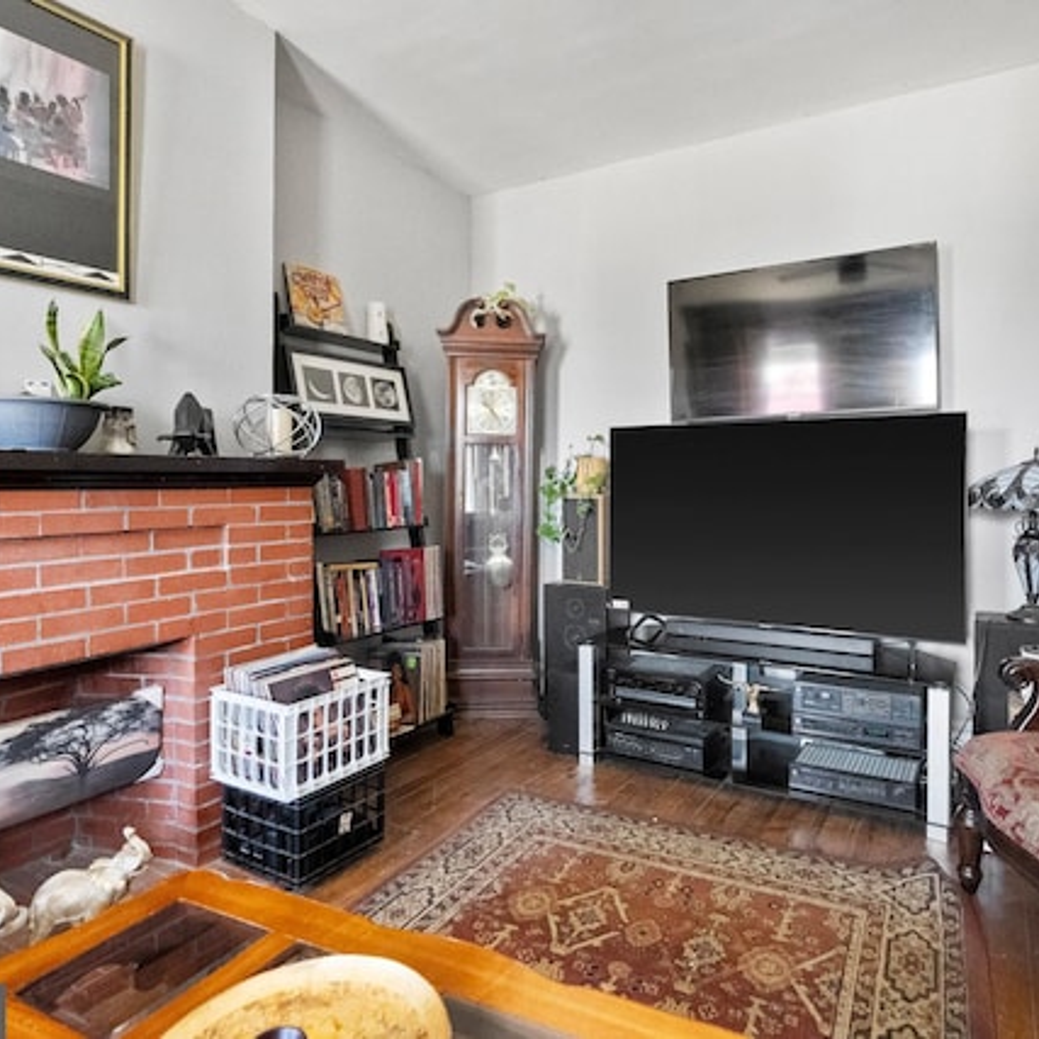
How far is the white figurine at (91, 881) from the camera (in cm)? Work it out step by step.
Endpoints: (28, 926), (150, 846)
Real span ≈ 27.3 cm
Apparent span = sqrt((150 - 28)^2 + (926 - 846)^2) = 146 px
Focal length ≈ 700 px
Distance = focal length * real span / apparent span = 700 * 27.3 / 146 = 130.9 cm
